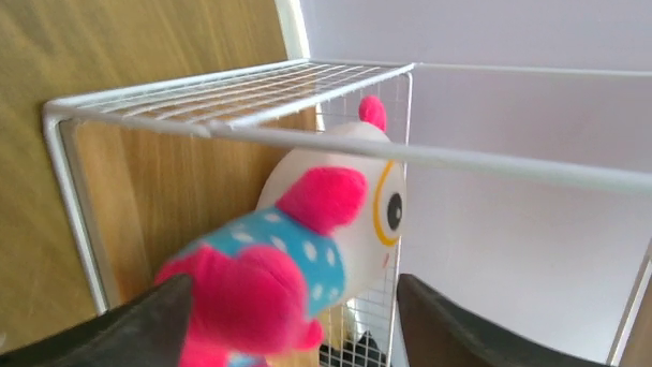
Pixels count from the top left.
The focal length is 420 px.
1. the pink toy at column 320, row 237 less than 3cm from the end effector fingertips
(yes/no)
no
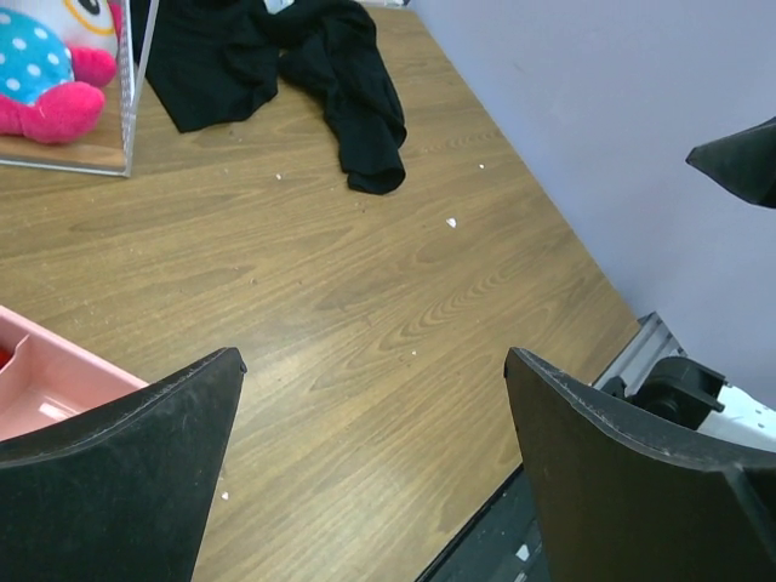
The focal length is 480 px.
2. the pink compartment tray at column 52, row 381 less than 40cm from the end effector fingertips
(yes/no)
yes
